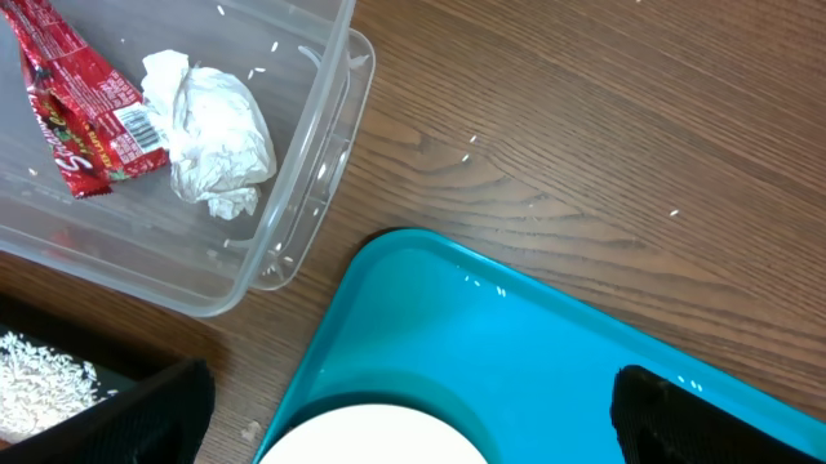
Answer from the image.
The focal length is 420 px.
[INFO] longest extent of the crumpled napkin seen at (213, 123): 10 centimeters
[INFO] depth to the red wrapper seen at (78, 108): 23 centimeters
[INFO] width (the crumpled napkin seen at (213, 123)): 6 centimeters
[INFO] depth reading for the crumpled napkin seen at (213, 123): 25 centimeters
